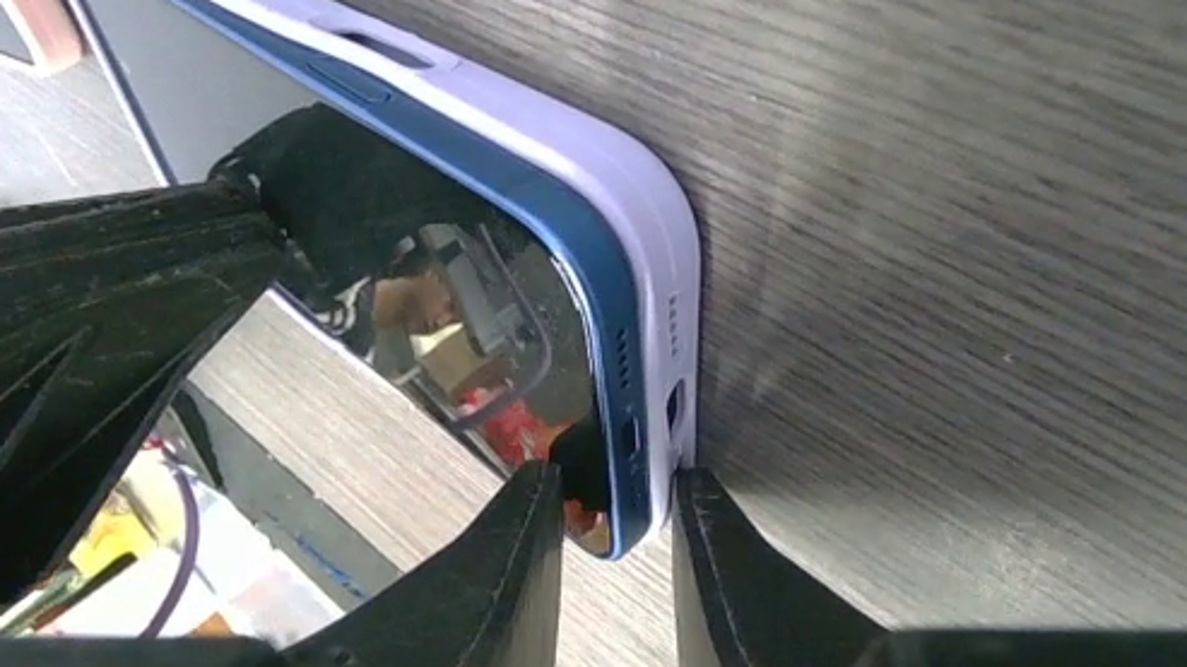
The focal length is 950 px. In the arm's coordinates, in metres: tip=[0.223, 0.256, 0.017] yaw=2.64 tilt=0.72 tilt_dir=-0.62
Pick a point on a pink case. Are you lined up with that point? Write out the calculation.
Pink case: at (39, 13)
Spot straight below the gripper: (616, 481)
Error right in the image ≈ -0.184 m
Error up in the image ≈ 0.020 m
Image right, in the arm's axes = (cos(yaw), sin(yaw)) = (cos(2.64), sin(2.64)) = (-0.877, 0.481)
Image up, in the arm's axes = (-sin(yaw), cos(yaw)) = (-0.481, -0.877)
Move = error right · image right + error up · image up = -0.184 · (-0.877, 0.481) + 0.020 · (-0.481, -0.877) = (0.152, -0.106) m
New position = tip + move = (0.223, 0.256) + (0.152, -0.106) = (0.375, 0.150) m
Distance to move = √(0.152² + (-0.106)²) = 0.185 m
Lined up (within 0.02 m)? 0.185 ≥ 0.02, so no
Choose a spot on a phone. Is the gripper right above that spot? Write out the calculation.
Phone: at (494, 246)
Spot straight below the gripper: (616, 481)
Error right in the image ≈ -0.015 m
Error up in the image ≈ 0.043 m
Image right, in the arm's axes = (cos(yaw), sin(yaw)) = (cos(2.64), sin(2.64)) = (-0.877, 0.481)
Image up, in the arm's axes = (-sin(yaw), cos(yaw)) = (-0.481, -0.877)
Move = error right · image right + error up · image up = -0.015 · (-0.877, 0.481) + 0.043 · (-0.481, -0.877) = (-0.008, -0.045) m
New position = tip + move = (0.223, 0.256) + (-0.008, -0.045) = (0.215, 0.211) m
Distance to move = √((-0.008)² + (-0.045)²) = 0.046 m
Lined up (within 0.02 m)? 0.046 ≥ 0.02, so no
